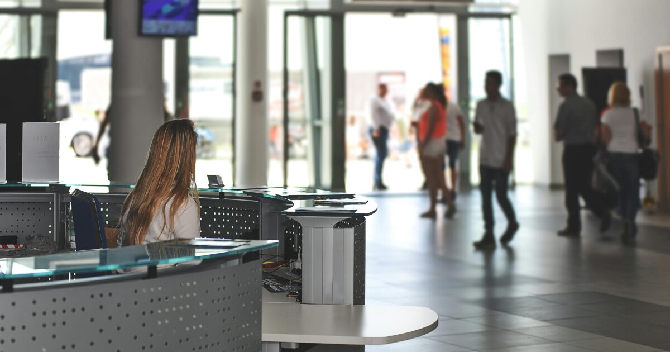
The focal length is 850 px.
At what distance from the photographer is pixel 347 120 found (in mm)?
16094

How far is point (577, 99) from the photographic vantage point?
30.2ft

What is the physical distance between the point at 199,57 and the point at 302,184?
9.41 feet

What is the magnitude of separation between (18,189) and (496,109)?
5164 millimetres

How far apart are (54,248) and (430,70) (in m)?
12.6

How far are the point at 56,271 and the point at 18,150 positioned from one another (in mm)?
3256

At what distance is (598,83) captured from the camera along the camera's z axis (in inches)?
486

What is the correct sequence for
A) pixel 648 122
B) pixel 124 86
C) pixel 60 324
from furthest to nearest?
pixel 648 122, pixel 124 86, pixel 60 324

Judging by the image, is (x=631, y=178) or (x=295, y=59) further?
(x=295, y=59)

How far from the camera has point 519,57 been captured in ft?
53.7

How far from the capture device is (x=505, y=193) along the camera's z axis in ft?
29.0

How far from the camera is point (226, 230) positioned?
521 cm

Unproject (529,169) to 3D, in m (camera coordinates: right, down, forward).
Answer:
(3.76, -0.14, 16.50)

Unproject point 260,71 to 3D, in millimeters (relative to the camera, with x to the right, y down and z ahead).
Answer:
(-1267, -1770, 14492)

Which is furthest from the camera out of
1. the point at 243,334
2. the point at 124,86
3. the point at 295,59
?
the point at 295,59

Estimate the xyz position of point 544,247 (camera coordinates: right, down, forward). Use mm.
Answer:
(2144, 728, 8719)

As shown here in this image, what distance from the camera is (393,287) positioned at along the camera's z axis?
6.61 meters

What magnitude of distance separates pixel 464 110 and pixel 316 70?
289cm

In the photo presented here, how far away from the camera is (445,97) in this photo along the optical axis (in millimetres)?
11906

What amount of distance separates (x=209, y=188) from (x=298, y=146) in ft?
34.2

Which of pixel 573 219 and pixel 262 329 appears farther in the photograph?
pixel 573 219

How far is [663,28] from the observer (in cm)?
1180
